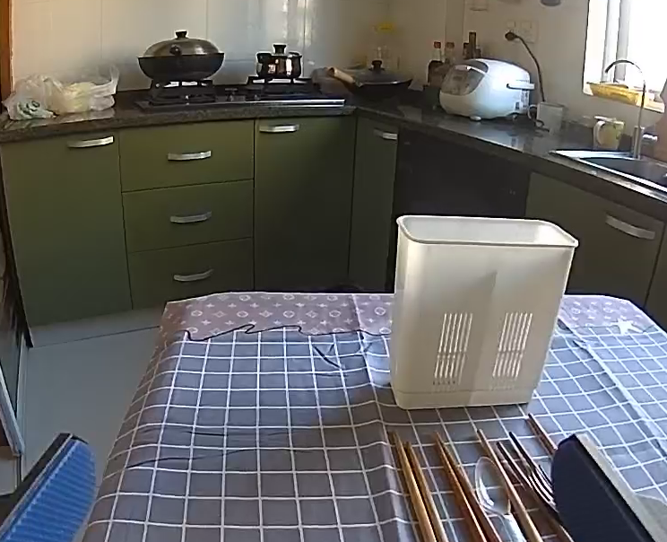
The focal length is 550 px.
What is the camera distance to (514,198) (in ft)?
4.424

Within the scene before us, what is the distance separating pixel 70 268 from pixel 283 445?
159.7 cm

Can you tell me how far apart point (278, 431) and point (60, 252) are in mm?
1567

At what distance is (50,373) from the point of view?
165.9cm

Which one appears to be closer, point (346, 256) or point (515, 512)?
point (515, 512)

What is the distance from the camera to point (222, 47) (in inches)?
86.74

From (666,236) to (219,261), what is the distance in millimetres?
1510

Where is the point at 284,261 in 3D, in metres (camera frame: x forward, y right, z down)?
(2.130, -0.189, -0.037)

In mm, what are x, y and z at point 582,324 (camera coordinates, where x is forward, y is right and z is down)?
(627, 305, 64)

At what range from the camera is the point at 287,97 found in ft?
6.591

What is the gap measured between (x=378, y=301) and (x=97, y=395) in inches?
49.71

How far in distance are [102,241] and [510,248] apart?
1.647 metres

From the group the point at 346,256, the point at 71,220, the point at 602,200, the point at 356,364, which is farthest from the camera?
the point at 346,256

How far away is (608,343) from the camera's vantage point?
58.5 centimetres

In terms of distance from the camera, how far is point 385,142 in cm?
185.0

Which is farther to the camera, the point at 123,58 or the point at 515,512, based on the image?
the point at 123,58

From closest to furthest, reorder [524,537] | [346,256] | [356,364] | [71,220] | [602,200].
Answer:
1. [524,537]
2. [356,364]
3. [602,200]
4. [71,220]
5. [346,256]

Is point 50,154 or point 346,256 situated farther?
point 346,256

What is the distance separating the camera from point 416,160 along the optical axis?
1.715 metres

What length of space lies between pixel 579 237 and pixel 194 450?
103.7 centimetres

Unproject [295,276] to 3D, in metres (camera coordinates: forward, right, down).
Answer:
(2.183, -0.151, 0.023)

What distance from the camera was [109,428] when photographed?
145.3cm

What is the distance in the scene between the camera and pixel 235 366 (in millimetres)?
520
